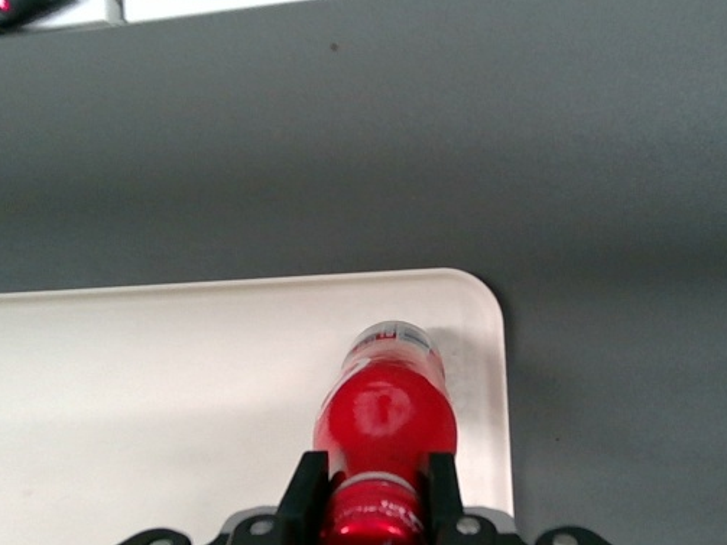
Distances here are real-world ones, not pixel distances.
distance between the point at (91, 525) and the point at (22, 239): 18.7 cm
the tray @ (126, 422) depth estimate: 35.3 cm
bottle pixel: (383, 422)
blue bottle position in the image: not in the image
